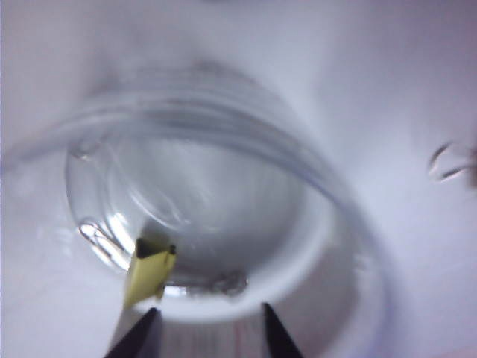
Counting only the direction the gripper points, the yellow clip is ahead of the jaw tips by 1.3 in.
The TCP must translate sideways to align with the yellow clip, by 1.0 in left.
